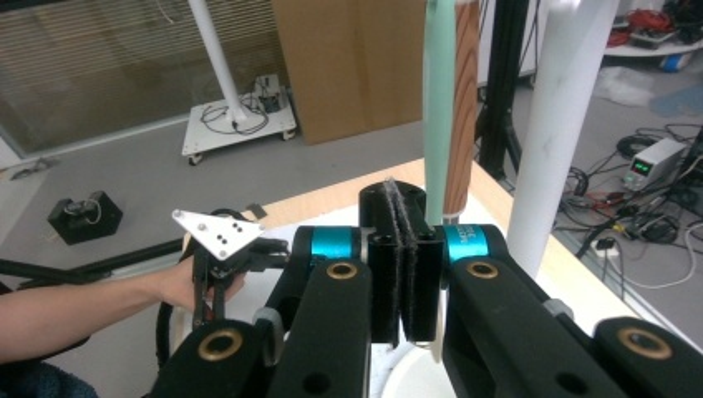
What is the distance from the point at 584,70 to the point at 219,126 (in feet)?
7.563

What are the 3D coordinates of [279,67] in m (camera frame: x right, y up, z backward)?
(-0.489, 0.880, -2.422)

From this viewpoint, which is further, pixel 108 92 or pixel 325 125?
pixel 108 92

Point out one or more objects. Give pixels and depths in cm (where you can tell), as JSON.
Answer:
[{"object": "mint handle", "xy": [440, 100]}, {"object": "wooden handle", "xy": [465, 100], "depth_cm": 14.9}, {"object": "cardboard sheet", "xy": [357, 67], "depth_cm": 185.5}]

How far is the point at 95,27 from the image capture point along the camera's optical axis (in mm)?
2083

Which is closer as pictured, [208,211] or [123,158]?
[208,211]

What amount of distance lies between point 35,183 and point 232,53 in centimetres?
143.1

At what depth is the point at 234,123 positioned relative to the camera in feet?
7.216

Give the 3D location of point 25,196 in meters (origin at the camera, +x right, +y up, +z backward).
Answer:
(-1.891, 0.007, -2.071)

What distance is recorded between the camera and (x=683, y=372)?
0.047m

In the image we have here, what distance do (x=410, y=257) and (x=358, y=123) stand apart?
2023 mm

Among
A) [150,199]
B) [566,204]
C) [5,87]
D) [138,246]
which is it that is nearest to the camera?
[566,204]

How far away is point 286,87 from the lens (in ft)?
7.955

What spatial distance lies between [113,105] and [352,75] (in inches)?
65.02

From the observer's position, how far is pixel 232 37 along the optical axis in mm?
2233

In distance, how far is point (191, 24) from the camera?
2.201 m

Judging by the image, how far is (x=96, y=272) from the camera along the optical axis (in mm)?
1487

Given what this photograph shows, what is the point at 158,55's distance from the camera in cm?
225.7
